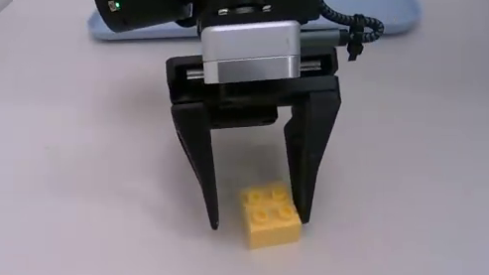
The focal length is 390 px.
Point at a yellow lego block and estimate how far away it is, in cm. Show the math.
Pixel: (272, 219)
Edge pixels: (266, 185), (276, 244)
Apparent size = sqrt((276 - 266)^2 + (244 - 185)^2) = 60 px
True size ≈ 4.0 cm
Distance = focal length * true size / apparent size = 390 * 4.0 / 60 = 26.0 cm
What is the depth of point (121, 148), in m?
0.331
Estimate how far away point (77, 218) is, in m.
0.282
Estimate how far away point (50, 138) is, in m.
0.350
